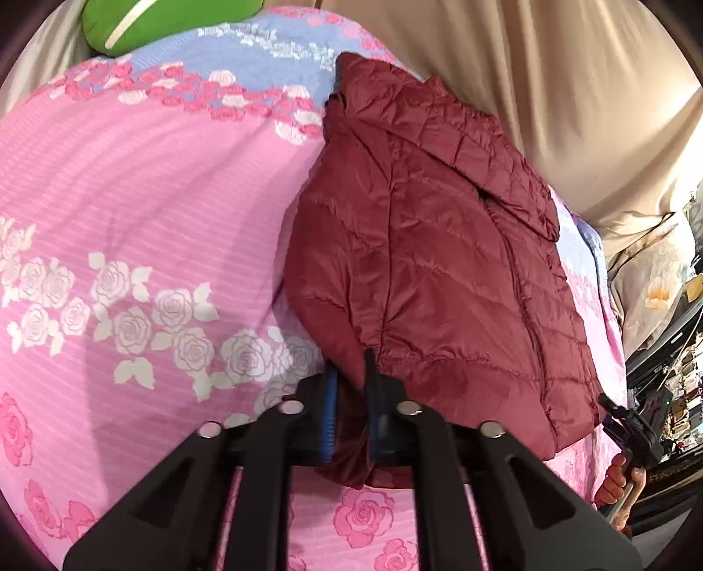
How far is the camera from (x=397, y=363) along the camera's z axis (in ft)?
0.473

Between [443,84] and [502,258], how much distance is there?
0.442 metres

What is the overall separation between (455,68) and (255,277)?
1.989 ft

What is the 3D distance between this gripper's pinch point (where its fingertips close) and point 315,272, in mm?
46

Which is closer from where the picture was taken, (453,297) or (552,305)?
(453,297)

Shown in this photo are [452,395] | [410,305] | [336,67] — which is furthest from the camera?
[336,67]

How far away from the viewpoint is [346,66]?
1.060 feet

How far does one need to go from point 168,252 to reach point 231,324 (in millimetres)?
56

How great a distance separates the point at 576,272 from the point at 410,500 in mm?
697

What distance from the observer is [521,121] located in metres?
0.472

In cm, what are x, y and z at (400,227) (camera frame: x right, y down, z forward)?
(4.1, -4.6, 21.0)

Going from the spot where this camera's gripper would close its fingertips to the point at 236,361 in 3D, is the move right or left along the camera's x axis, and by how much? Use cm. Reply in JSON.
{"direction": "left", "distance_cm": 5.6}

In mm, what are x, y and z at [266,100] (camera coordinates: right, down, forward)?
(-98, -217, 254)

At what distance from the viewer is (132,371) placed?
0.302 feet

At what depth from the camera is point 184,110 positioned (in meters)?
0.191

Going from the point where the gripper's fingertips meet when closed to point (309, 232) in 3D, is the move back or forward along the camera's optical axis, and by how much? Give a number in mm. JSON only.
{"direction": "forward", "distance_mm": 26}

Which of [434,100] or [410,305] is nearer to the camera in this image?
[410,305]

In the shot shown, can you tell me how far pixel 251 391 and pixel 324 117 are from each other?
0.302 metres

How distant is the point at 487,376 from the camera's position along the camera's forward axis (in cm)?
15.5

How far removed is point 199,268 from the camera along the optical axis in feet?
0.439

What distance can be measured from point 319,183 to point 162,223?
11.2cm

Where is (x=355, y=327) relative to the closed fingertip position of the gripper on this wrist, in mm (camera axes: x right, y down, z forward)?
(3, -13, 11)

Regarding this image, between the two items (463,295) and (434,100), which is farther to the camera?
(434,100)

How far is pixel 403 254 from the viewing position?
0.625 feet

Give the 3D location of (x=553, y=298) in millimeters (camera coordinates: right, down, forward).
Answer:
(290, 18, 307)

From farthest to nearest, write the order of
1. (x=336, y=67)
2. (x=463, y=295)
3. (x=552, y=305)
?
(x=336, y=67)
(x=552, y=305)
(x=463, y=295)

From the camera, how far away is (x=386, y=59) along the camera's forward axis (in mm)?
412
